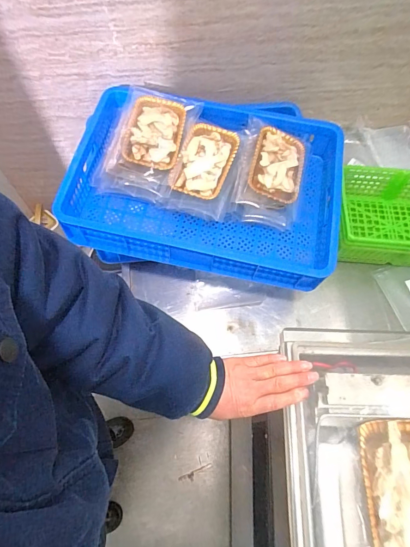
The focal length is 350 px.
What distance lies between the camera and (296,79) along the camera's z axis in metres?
0.99

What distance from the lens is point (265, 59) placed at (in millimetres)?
936

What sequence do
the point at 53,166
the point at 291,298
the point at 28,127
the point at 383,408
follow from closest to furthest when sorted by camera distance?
the point at 383,408 < the point at 291,298 < the point at 28,127 < the point at 53,166

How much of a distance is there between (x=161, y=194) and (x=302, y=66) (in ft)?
1.71

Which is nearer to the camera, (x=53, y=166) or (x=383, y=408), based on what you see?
(x=383, y=408)

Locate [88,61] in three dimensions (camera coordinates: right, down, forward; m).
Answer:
(-0.282, -0.514, 0.898)

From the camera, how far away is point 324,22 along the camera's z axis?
2.809ft

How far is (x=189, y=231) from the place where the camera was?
2.782ft

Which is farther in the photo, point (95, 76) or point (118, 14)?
point (95, 76)

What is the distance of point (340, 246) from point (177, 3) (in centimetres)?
65.6

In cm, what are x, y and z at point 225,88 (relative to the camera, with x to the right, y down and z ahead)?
(5.7, -50.3, 99.9)

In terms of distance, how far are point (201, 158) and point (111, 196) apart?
0.23 m

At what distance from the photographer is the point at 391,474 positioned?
1.399ft

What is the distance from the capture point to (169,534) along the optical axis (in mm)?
1079

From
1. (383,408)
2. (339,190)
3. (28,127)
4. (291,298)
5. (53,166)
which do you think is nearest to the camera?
(383,408)

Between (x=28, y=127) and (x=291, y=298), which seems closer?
(x=291, y=298)

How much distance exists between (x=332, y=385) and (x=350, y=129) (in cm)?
93.7

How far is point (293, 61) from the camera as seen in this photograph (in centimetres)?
94.3

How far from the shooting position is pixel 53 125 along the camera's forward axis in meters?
1.04

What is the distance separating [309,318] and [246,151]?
435mm

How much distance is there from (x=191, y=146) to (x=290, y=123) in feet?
0.82

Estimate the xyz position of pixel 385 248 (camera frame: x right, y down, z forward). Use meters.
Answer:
(0.433, -0.057, 0.849)

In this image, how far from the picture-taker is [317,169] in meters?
0.93
